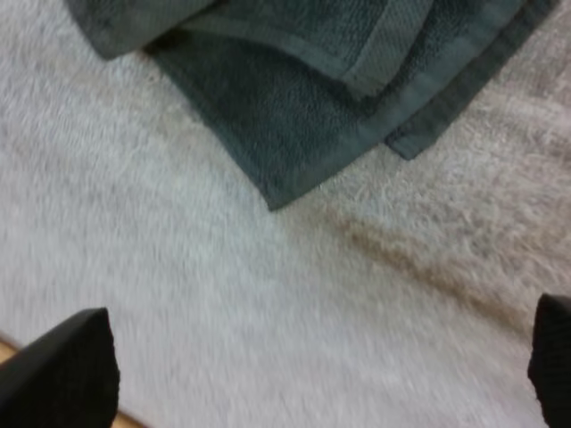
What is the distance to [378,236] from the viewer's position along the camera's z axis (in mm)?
272

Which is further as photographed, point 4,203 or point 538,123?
point 4,203

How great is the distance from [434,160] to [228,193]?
4.27 inches

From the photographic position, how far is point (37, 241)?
0.33 metres

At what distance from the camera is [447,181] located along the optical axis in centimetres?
25.8

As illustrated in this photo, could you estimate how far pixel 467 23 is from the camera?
0.24 meters

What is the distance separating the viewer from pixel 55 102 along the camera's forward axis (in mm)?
319

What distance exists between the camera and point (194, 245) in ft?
0.98

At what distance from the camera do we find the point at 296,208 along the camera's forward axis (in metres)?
0.28

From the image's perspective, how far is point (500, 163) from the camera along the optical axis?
0.814ft

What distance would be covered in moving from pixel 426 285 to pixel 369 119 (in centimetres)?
8.6

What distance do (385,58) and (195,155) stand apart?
113 mm

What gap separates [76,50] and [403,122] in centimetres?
19.3

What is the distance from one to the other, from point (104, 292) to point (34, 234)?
0.06 meters

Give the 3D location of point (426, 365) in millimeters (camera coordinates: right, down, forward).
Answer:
(66, 71, 270)

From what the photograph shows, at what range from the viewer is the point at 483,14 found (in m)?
0.24

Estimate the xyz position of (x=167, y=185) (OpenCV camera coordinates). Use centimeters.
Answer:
(-6.9, -2.0, 30.3)

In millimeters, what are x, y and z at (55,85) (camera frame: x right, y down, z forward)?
(-137, -80, 318)

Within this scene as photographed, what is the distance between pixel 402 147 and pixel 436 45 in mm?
47

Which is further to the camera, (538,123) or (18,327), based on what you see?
(18,327)
